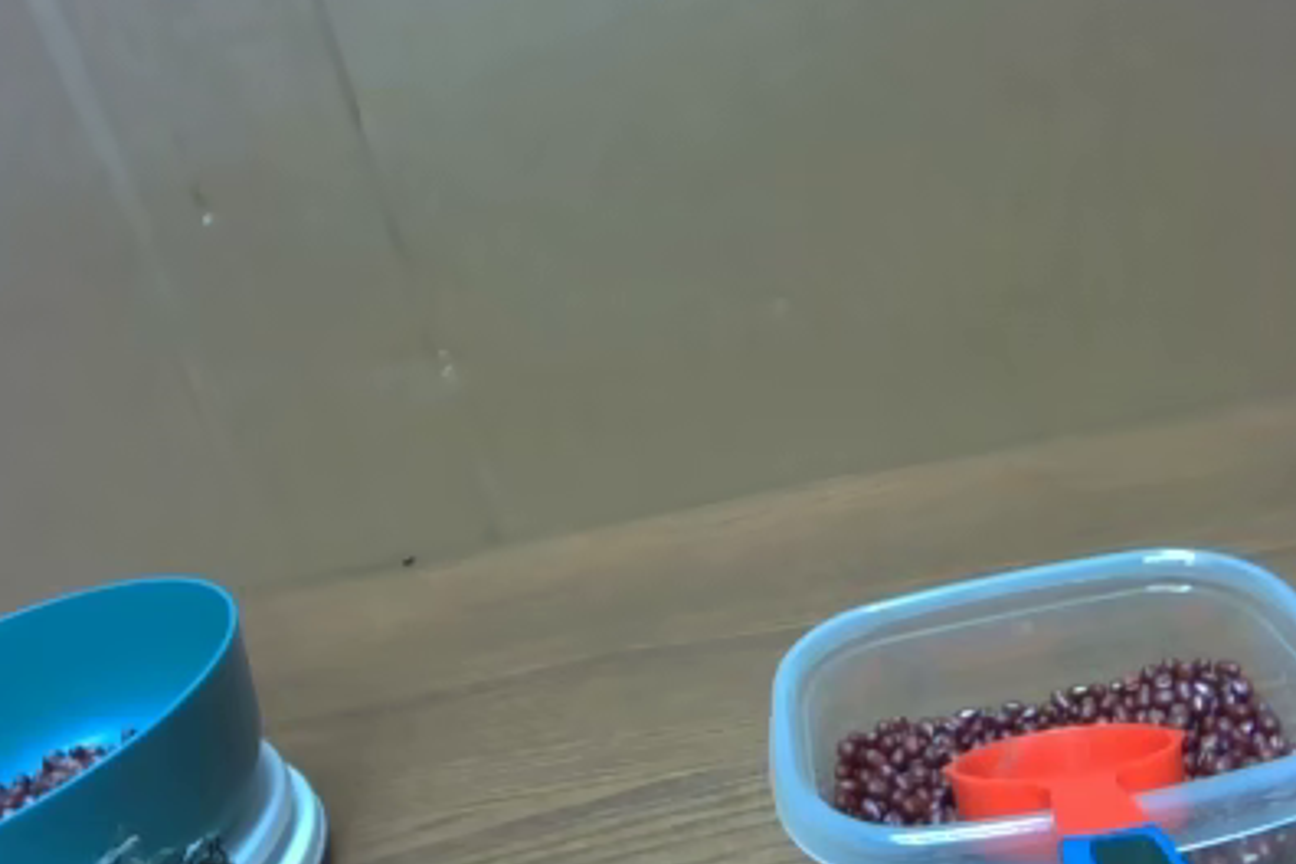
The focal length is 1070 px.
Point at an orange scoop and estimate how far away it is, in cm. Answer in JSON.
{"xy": [1071, 783], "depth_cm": 25.8}
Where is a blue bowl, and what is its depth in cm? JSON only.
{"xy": [116, 662], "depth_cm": 42.8}
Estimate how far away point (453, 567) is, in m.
0.635
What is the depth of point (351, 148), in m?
0.552
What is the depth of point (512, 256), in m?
0.578
